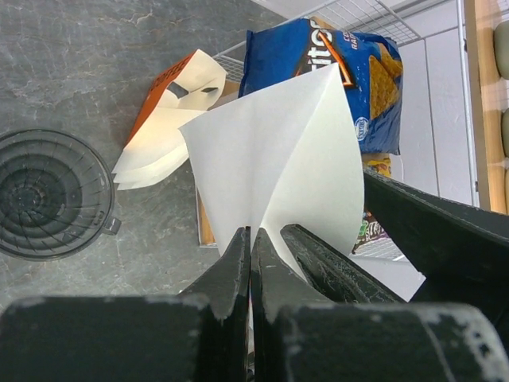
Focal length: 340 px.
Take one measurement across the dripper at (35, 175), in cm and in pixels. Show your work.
True span ≈ 10.2 cm
Endpoints: (29, 129), (46, 259)
Apparent span = √((46 - 29)² + (259 - 129)²) = 131 px
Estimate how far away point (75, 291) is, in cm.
43.5
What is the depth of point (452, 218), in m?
0.15
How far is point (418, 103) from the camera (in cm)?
51.7
